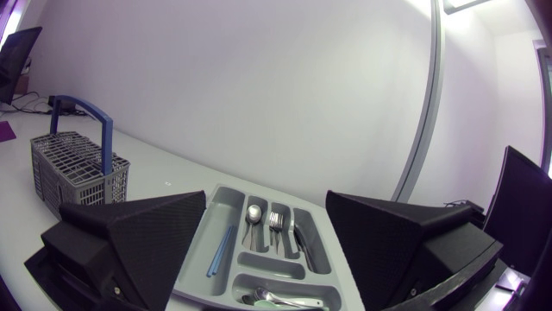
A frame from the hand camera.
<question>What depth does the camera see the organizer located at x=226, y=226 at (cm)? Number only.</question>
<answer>44</answer>
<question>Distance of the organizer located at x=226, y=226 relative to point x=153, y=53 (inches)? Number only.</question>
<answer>31</answer>
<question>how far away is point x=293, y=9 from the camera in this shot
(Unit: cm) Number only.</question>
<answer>69</answer>
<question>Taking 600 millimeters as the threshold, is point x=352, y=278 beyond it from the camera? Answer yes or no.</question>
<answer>No</answer>
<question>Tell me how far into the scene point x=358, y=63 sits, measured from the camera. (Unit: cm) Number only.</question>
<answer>74</answer>
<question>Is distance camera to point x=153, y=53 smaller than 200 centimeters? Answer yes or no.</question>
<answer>Yes</answer>
